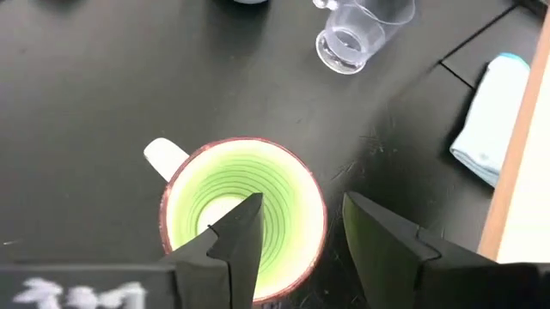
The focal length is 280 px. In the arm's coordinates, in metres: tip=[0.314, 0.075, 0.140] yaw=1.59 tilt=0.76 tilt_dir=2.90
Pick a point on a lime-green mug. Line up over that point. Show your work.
Lime-green mug: pixel (239, 166)
Going straight down, the gripper lands at: (270, 224)
Offset right in the picture ≈ -0.019 m
Offset up in the picture ≈ 0.033 m
Picture right, in the arm's axes = (cos(yaw), sin(yaw)) = (cos(1.59), sin(1.59)) = (-0.019, 1.000)
Picture up, in the arm's axes = (-sin(yaw), cos(yaw)) = (-1.000, -0.019)
Move = offset right × picture right + offset up × picture up = -0.019 × (-0.019, 1.000) + 0.033 × (-1.000, -0.019) = (-0.033, -0.020) m
Goal = tip + move = (0.314, 0.075) + (-0.033, -0.020) = (0.281, 0.055) m
Length of the move = √((-0.033)² + (-0.020)²) = 0.039 m
Lined up before moving (within 0.02 m)? 0.039 ≥ 0.02, so no
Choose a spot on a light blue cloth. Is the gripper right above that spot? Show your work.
Light blue cloth: pixel (479, 145)
Going straight down, the gripper lands at: (270, 224)
Offset right in the picture ≈ 0.272 m
Offset up in the picture ≈ 0.112 m
Picture right, in the arm's axes = (cos(yaw), sin(yaw)) = (cos(1.59), sin(1.59)) = (-0.019, 1.000)
Picture up, in the arm's axes = (-sin(yaw), cos(yaw)) = (-1.000, -0.019)
Move = offset right × picture right + offset up × picture up = 0.272 × (-0.019, 1.000) + 0.112 × (-1.000, -0.019) = (-0.117, 0.270) m
Goal = tip + move = (0.314, 0.075) + (-0.117, 0.270) = (0.197, 0.345) m
Length of the move = √((-0.117)² + 0.270²) = 0.294 m
Lined up (within 0.02 m)? 0.294 ≥ 0.02, so no
